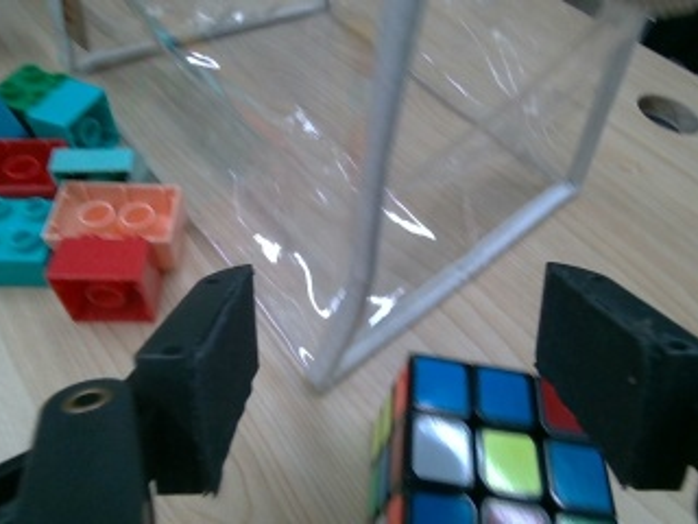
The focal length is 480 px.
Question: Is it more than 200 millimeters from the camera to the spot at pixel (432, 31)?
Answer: yes

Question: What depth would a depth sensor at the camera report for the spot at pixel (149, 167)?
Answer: 246 millimeters

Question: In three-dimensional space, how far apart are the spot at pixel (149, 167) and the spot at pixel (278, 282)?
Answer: 97 millimeters

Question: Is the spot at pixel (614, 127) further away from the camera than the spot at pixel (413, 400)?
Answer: yes

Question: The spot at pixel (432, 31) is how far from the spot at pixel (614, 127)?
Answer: 159 millimeters

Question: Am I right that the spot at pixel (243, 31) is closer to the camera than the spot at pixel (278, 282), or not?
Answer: no

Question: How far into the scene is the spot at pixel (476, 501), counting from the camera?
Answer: 118 millimeters

